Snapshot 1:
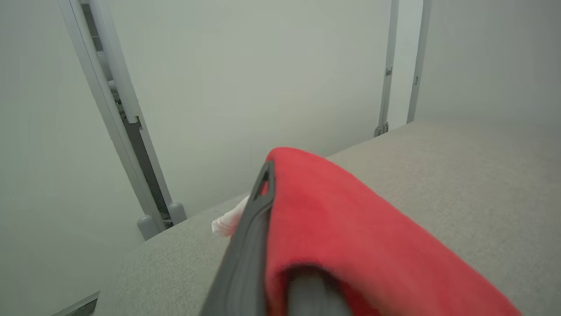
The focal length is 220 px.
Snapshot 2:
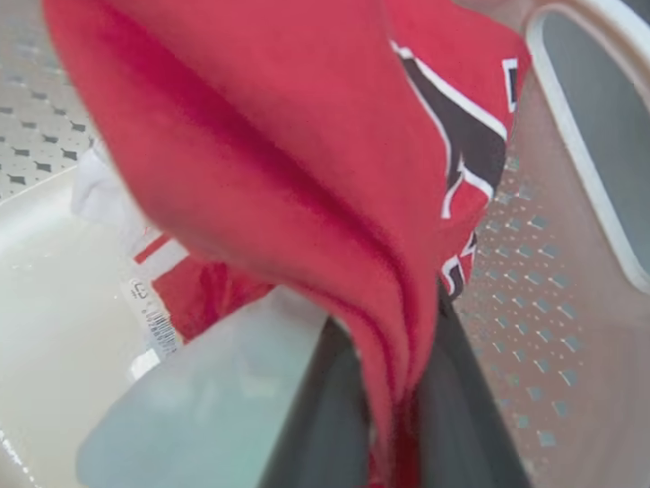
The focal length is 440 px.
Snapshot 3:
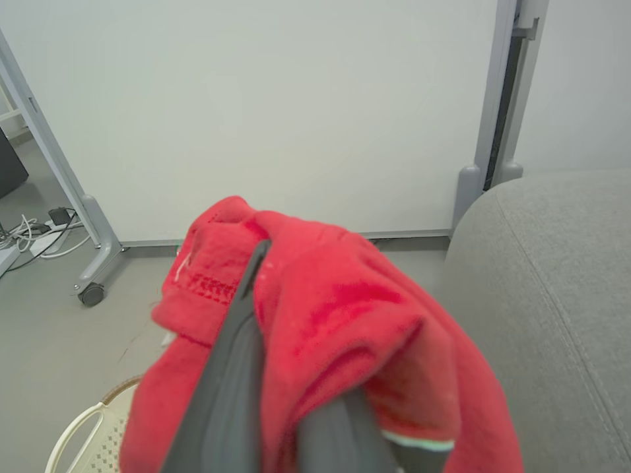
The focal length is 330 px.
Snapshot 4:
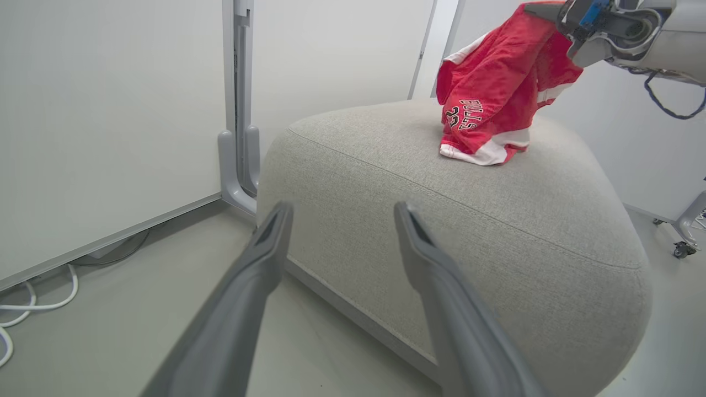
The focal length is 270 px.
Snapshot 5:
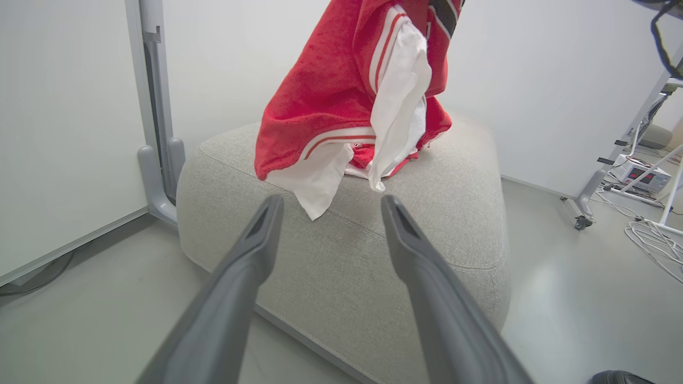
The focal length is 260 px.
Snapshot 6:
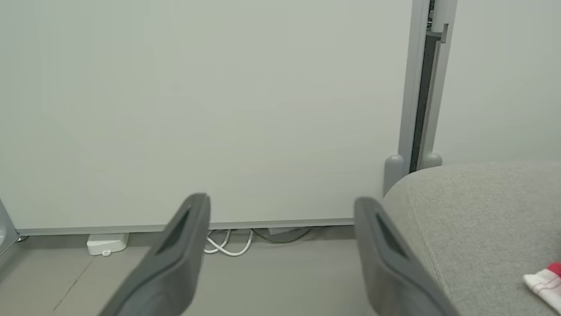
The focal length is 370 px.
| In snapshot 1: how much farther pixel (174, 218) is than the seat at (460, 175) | 23 cm |
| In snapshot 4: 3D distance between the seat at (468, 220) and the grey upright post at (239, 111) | 59 cm |
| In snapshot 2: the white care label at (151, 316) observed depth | 24 cm |
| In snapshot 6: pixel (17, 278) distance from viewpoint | 86 cm |
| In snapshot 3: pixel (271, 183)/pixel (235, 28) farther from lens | pixel (271, 183) |
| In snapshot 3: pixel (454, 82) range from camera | 60 cm |
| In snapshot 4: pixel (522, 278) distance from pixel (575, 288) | 5 cm |
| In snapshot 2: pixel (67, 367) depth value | 25 cm |
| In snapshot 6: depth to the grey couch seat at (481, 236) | 35 cm |
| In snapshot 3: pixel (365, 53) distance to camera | 58 cm |
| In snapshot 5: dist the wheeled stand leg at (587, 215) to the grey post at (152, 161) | 167 cm |
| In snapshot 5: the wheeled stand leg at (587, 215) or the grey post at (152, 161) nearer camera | the grey post |
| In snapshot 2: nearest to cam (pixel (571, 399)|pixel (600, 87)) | pixel (571, 399) |
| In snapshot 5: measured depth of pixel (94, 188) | 53 cm |
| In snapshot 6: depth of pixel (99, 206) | 87 cm |
